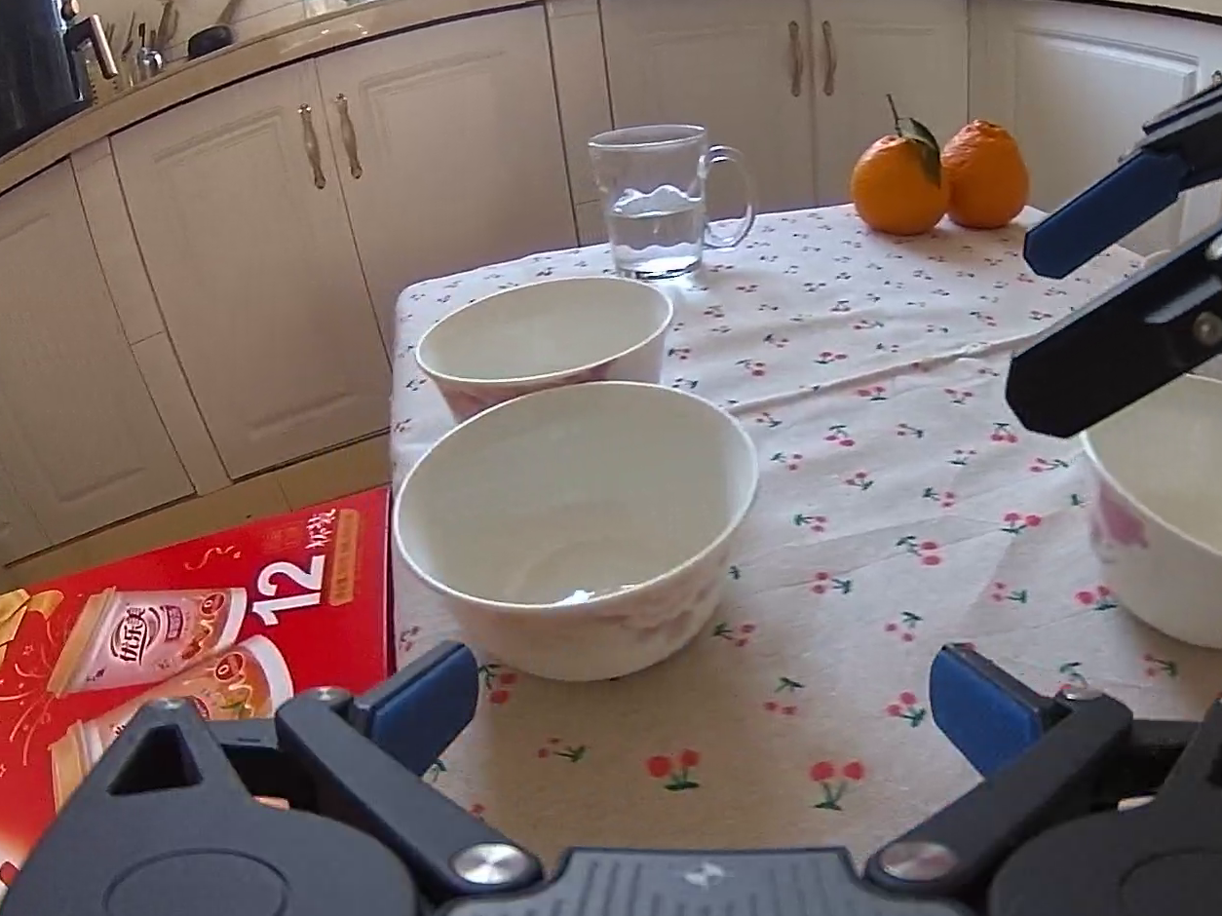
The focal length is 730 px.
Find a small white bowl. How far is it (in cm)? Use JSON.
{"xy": [542, 335], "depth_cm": 33.0}
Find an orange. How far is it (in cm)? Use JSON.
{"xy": [985, 172], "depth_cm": 51.4}
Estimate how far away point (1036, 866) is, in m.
0.05
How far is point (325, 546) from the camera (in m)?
0.31
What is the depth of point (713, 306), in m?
0.43
